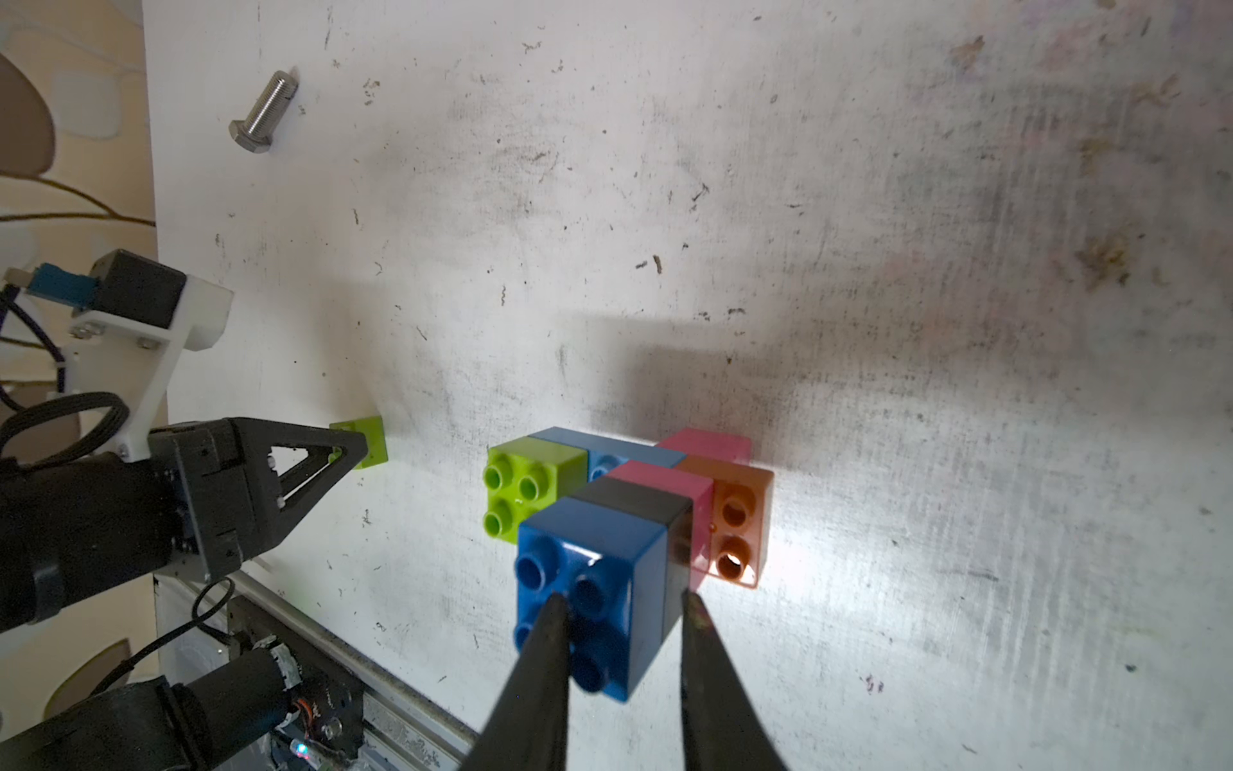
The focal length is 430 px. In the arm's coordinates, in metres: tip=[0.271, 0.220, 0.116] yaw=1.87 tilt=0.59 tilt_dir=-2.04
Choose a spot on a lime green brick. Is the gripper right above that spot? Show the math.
Lime green brick: at (533, 472)
Going straight down, the gripper lands at: (629, 622)
Gap right in the picture ~ -0.062 m
Gap up in the picture ~ 0.012 m
Picture right, in the arm's axes = (cos(yaw), sin(yaw)) = (cos(1.87), sin(1.87)) = (-0.295, 0.956)
Picture up, in the arm's axes = (-sin(yaw), cos(yaw)) = (-0.956, -0.295)
Move = gap right * picture right + gap up * picture up = -0.062 * (-0.295, 0.956) + 0.012 * (-0.956, -0.295) = (0.007, -0.063) m
New position = tip + move = (0.271, 0.220) + (0.007, -0.063) = (0.278, 0.157) m
Length of the move = sqrt(0.007**2 + (-0.063)**2) = 0.063 m
Lined up (within 0.02 m)? 0.063 >= 0.02, so no
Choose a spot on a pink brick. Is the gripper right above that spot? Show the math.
Pink brick: at (729, 448)
Going straight down, the gripper lands at: (629, 622)
Gap right in the picture ~ 0.000 m
Gap up in the picture ~ 0.018 m
Picture right, in the arm's axes = (cos(yaw), sin(yaw)) = (cos(1.87), sin(1.87)) = (-0.295, 0.956)
Picture up, in the arm's axes = (-sin(yaw), cos(yaw)) = (-0.956, -0.295)
Move = gap right * picture right + gap up * picture up = 0.000 * (-0.295, 0.956) + 0.018 * (-0.956, -0.295) = (-0.017, -0.005) m
New position = tip + move = (0.271, 0.220) + (-0.017, -0.005) = (0.254, 0.215) m
Length of the move = sqrt((-0.017)**2 + (-0.005)**2) = 0.018 m
Lined up (within 0.02 m)? 0.018 < 0.02, so yes
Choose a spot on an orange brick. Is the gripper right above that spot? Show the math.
Orange brick: at (742, 483)
Going straight down, the gripper lands at: (629, 622)
Gap right in the picture ~ 0.013 m
Gap up in the picture ~ 0.015 m
Picture right, in the arm's axes = (cos(yaw), sin(yaw)) = (cos(1.87), sin(1.87)) = (-0.295, 0.956)
Picture up, in the arm's axes = (-sin(yaw), cos(yaw)) = (-0.956, -0.295)
Move = gap right * picture right + gap up * picture up = 0.013 * (-0.295, 0.956) + 0.015 * (-0.956, -0.295) = (-0.018, 0.008) m
New position = tip + move = (0.271, 0.220) + (-0.018, 0.008) = (0.253, 0.228) m
Length of the move = sqrt((-0.018)**2 + 0.008**2) = 0.01970 m
Lined up (within 0.02 m)? 0.01970 < 0.02, so yes
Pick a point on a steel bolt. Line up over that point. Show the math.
Steel bolt: at (254, 130)
Going straight down, the gripper lands at: (629, 622)
Gap right in the picture ~ -0.375 m
Gap up in the picture ~ 0.211 m
Picture right, in the arm's axes = (cos(yaw), sin(yaw)) = (cos(1.87), sin(1.87)) = (-0.295, 0.956)
Picture up, in the arm's axes = (-sin(yaw), cos(yaw)) = (-0.956, -0.295)
Move = gap right * picture right + gap up * picture up = -0.375 * (-0.295, 0.956) + 0.211 * (-0.956, -0.295) = (-0.091, -0.421) m
New position = tip + move = (0.271, 0.220) + (-0.091, -0.421) = (0.180, -0.201) m
Length of the move = sqrt((-0.091)**2 + (-0.421)**2) = 0.431 m
Lined up to begin with (within 0.02 m)? 0.431 >= 0.02, so no
